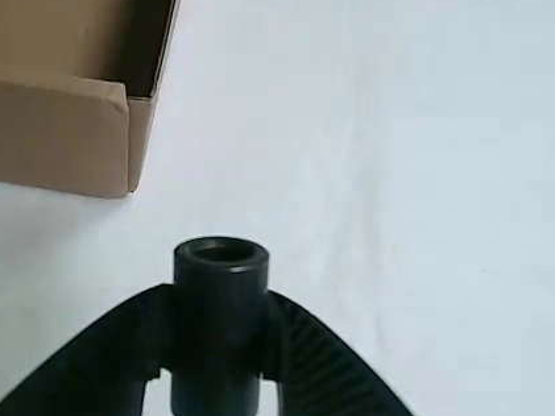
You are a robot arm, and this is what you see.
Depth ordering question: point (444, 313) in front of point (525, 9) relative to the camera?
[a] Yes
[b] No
[a] Yes
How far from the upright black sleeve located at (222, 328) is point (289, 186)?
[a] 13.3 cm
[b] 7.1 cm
[a] 13.3 cm
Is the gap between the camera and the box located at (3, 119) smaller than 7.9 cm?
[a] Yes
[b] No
[b] No
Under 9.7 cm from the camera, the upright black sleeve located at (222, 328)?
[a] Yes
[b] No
[b] No
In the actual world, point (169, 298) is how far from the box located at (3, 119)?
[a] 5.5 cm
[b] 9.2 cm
[b] 9.2 cm
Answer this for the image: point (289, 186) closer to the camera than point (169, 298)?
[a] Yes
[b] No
[b] No
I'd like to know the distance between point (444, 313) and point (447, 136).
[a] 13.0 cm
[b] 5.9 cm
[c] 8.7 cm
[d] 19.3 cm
[c] 8.7 cm
